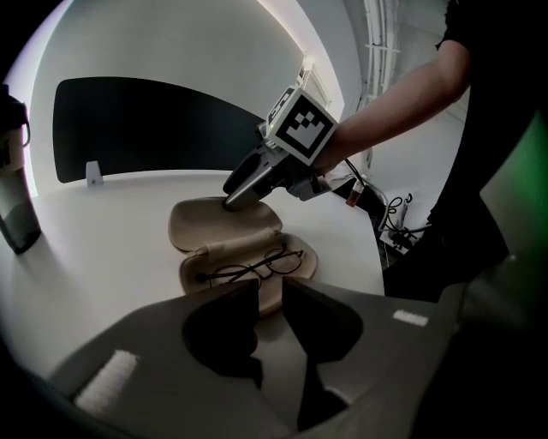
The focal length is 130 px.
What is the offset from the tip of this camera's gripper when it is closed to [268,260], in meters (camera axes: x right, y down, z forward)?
(-0.014, 0.000, 0.049)

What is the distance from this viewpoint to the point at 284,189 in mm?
567

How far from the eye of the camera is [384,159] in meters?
2.147

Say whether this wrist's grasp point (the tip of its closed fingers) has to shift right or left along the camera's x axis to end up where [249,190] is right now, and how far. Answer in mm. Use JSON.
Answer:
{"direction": "left", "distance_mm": 40}

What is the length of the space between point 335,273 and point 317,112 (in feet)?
0.739

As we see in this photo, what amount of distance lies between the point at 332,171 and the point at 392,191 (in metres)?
2.407

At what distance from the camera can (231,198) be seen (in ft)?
0.593

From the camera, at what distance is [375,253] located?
0.967 feet

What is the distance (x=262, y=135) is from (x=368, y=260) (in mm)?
337

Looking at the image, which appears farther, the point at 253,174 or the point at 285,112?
the point at 253,174

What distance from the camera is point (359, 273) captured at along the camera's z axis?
0.207 metres

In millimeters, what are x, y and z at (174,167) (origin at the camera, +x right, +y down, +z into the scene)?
(-301, -154, 323)

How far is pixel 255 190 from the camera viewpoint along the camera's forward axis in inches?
6.94

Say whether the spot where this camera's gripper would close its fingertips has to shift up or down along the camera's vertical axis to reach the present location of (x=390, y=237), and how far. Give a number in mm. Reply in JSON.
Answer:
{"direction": "down", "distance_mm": 348}

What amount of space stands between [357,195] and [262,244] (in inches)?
31.33

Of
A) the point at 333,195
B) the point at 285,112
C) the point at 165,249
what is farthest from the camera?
the point at 333,195

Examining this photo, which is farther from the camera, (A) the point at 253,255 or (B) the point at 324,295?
(A) the point at 253,255

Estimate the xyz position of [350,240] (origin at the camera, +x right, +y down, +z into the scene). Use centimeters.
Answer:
(21.1, 6.1, 31.9)

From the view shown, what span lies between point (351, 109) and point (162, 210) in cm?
276.3

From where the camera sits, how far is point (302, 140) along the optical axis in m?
0.124

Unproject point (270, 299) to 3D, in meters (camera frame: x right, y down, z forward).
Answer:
(-0.003, 0.082, 0.117)

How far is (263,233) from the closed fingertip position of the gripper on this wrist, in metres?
0.077

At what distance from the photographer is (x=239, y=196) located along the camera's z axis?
178 mm

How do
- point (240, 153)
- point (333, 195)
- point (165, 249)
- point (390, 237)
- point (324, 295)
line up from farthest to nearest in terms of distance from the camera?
1. point (390, 237)
2. point (333, 195)
3. point (240, 153)
4. point (165, 249)
5. point (324, 295)

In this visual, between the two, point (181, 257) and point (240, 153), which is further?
point (240, 153)

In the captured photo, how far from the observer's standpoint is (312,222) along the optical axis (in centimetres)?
34.0

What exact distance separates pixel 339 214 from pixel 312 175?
395mm
